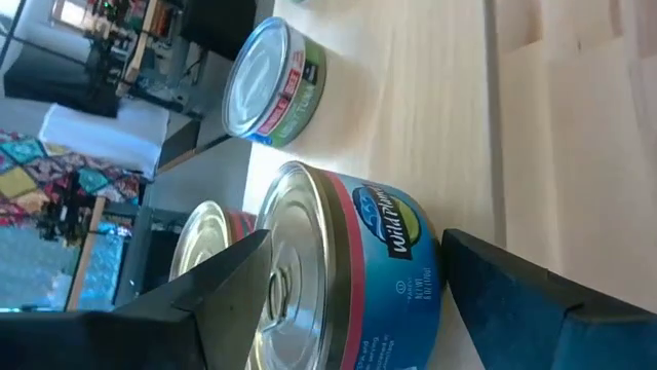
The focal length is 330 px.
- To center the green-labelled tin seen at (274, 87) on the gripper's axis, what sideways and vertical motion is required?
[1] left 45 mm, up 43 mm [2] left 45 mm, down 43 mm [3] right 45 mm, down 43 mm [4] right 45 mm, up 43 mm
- [1] left 45 mm, up 43 mm
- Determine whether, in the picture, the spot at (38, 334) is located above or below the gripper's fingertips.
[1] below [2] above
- [1] below
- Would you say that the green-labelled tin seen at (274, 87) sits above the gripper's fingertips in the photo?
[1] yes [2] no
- [1] yes
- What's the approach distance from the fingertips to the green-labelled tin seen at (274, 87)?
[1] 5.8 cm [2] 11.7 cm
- [2] 11.7 cm
